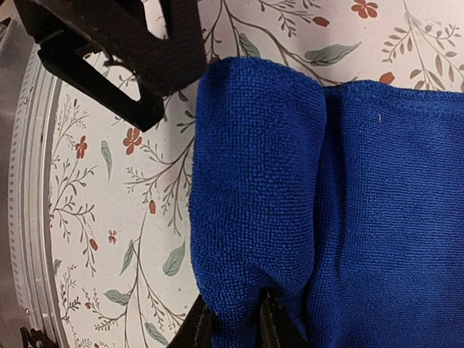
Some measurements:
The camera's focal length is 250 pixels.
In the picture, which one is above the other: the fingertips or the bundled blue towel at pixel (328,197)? the bundled blue towel at pixel (328,197)
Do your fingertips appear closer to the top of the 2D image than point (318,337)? yes
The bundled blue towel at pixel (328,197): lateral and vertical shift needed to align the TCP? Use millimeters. right by 40 mm, up by 34 mm
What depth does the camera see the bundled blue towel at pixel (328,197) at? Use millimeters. 101 mm
